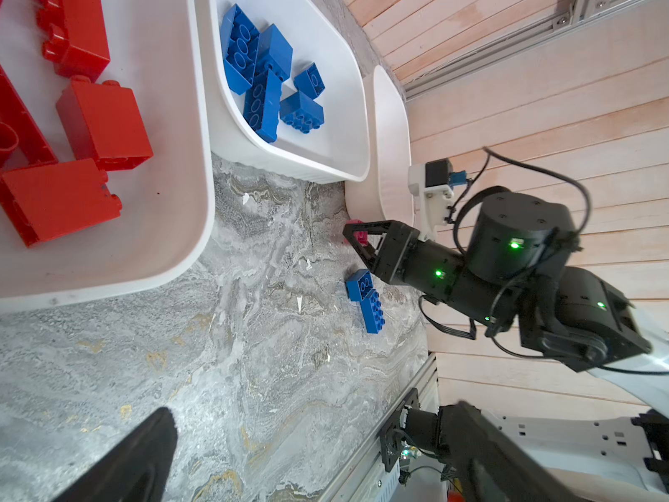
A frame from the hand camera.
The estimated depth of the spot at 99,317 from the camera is 16.6 cm.
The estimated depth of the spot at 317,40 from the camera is 34.0 cm.
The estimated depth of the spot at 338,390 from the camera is 39.3 cm.
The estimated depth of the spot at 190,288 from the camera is 22.0 cm.
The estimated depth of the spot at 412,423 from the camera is 54.2 cm.
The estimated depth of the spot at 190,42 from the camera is 16.9 cm.
